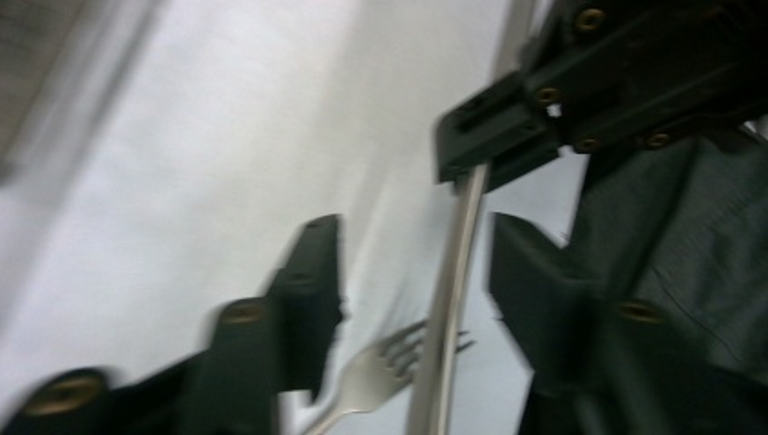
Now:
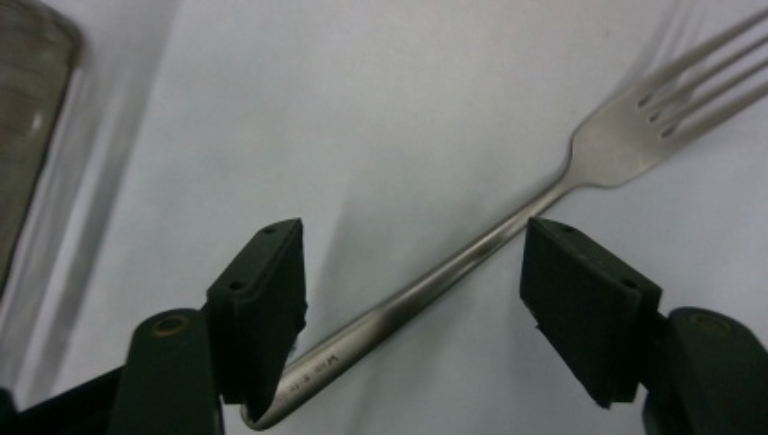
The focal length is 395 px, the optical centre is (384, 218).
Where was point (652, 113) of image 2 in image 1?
[388, 363]
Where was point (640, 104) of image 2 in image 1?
[380, 355]
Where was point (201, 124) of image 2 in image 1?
[37, 385]
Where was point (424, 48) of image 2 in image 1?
hidden
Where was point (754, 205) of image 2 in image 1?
[456, 421]
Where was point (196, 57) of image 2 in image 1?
[39, 329]
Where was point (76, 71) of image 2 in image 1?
out of view
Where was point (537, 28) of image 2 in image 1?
hidden
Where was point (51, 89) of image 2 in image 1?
out of view
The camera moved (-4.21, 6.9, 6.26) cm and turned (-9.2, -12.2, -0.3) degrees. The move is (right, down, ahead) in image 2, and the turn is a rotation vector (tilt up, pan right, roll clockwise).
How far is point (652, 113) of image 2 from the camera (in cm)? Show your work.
In image 1: (388, 363)
Lens distortion: small
Corrected for the turn = (388, 363) rotated by (9.2, 12.2, 0.3) degrees = (471, 297)
Parallax in y = 297 - 113 = 184 px
Pixels from centre = 297 - 218 = 79 px
Depth = (focal length × move down - pixels from centre × move ahead) / parallax = (395 × 6.9 - 79 × 6.26) / 184 = (2725.5 - 494.54) / 184 = 2230.96 / 184 = 12.1 cm
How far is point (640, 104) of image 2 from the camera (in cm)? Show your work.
In image 1: (380, 355)
Lens distortion: small
Corrected for the turn = (380, 355) rotated by (9.2, 12.2, 0.3) degrees = (463, 289)
Parallax in y = 289 - 104 = 185 px
Pixels from centre = 289 - 218 = 71 px
Depth = (focal length × move down - pixels from centre × move ahead) / parallax = (395 × 6.9 - 71 × 6.26) / 185 = (2725.5 - 444.46) / 185 = 2281.04 / 185 = 12.3 cm
